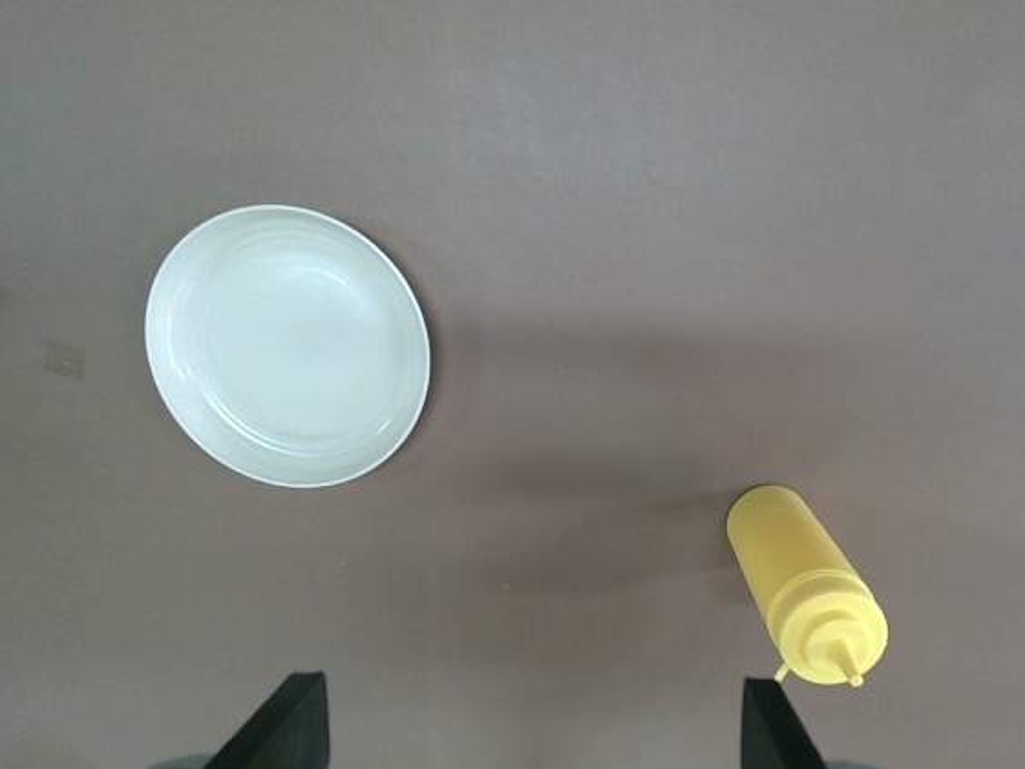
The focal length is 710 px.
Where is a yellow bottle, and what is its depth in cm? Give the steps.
Location: (803, 581)
Endpoints: (756, 603), (853, 569)
Span in the image = √((853 − 756)² + (603 − 569)²) = 103 px
Actual span ≈ 6.1 cm
Depth = focal length × actual span ÷ span in the image = 710 × 6.1 ÷ 103 = 42.0 cm
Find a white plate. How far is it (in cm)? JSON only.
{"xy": [287, 346], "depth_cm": 50.7}
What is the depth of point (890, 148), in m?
0.474
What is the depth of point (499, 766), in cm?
62.4
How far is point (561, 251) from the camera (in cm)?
49.5
